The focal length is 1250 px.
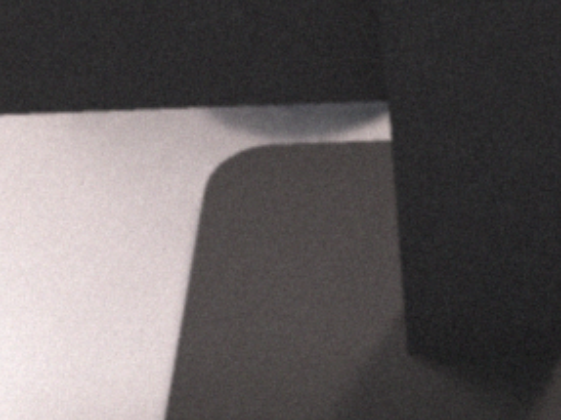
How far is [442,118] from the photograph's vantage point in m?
0.359

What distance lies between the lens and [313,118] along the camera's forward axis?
548mm

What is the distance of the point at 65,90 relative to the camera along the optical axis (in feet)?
1.304

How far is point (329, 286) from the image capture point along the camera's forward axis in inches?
18.27

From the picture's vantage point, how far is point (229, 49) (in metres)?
0.381

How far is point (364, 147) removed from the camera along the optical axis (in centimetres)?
51.6

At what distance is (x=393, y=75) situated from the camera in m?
0.349
